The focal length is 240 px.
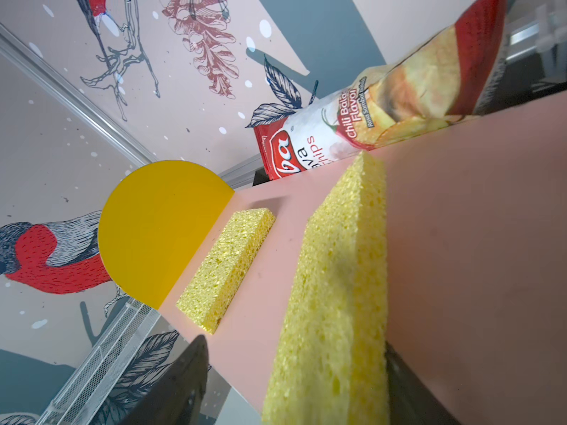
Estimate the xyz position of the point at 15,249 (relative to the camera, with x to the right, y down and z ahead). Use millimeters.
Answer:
(-571, 73, 523)

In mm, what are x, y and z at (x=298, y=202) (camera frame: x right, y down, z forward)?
(16, -10, 247)

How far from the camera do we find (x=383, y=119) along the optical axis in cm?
17.8

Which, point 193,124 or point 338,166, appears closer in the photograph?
point 338,166

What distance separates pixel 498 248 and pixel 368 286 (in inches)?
2.60

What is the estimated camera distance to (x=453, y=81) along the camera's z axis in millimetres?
148

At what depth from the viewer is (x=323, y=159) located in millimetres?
247

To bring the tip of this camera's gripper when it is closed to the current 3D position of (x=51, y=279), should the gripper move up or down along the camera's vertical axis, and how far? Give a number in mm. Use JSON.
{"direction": "down", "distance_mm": 93}

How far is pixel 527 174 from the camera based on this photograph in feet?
0.37

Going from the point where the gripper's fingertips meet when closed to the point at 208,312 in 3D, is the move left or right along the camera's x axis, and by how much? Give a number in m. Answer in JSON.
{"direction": "left", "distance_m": 0.066}

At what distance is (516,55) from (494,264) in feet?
0.48

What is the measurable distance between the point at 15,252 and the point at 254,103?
0.60m

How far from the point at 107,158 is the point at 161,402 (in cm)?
73.2

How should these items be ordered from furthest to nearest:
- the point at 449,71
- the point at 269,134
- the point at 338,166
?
the point at 269,134, the point at 338,166, the point at 449,71

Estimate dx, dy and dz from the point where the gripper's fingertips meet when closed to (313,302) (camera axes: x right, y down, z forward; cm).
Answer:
(1.2, -1.2, 1.2)

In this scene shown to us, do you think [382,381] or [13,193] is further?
[13,193]

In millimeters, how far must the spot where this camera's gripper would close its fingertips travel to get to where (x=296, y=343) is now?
12

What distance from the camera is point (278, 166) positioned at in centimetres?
30.2

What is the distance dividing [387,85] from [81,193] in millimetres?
713

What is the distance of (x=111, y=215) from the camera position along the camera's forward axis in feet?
1.00

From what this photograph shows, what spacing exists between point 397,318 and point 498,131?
0.12m

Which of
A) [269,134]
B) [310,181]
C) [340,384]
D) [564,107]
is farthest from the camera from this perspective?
[269,134]

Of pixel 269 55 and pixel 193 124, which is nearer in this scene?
pixel 269 55

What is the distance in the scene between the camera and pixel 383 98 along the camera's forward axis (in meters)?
0.17

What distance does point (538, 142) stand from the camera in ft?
0.39

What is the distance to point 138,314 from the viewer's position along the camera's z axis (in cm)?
58.7

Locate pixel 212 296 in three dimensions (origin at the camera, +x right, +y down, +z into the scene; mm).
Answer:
(-65, 71, 220)
